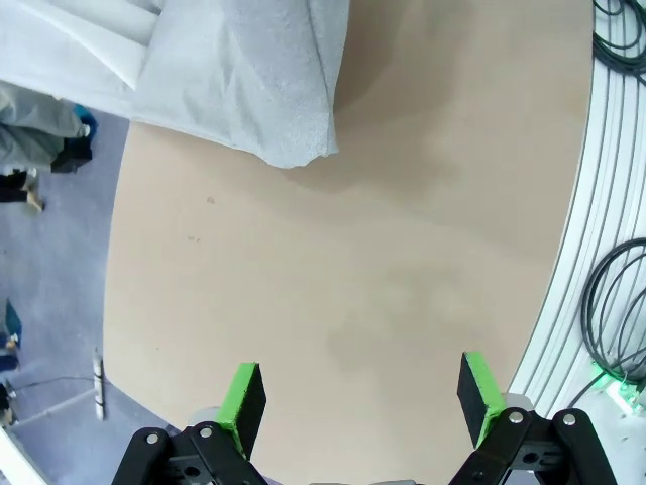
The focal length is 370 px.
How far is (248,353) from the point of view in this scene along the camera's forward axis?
0.451 m

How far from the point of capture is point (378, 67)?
0.364 metres

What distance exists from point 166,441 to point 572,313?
1.772 feet

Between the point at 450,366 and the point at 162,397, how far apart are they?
0.440 metres

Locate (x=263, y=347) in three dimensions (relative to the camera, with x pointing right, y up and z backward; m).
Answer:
(-0.072, -0.125, -0.443)

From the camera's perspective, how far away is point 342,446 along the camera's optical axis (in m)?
0.424

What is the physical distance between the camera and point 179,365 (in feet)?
1.621

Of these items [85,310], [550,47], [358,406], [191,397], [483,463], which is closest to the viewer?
[483,463]

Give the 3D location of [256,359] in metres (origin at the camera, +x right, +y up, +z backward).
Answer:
(-0.083, -0.143, -0.449)

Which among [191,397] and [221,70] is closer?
[221,70]

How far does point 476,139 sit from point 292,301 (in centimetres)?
27.3

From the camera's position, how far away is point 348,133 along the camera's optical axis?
15.06 inches

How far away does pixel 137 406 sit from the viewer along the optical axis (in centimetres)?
173.9

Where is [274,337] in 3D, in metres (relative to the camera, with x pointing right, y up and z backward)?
(-0.058, -0.111, -0.437)

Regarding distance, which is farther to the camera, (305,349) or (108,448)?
(108,448)

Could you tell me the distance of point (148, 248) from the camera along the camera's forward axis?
48.7cm

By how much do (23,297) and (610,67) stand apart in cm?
322.8

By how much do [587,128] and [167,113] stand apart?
603 mm

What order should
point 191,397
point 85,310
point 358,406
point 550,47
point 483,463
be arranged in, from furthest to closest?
point 85,310, point 191,397, point 358,406, point 550,47, point 483,463

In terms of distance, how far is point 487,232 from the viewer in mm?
348

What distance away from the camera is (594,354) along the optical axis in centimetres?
41.4

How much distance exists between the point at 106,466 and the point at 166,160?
2690 mm

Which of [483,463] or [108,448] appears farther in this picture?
[108,448]
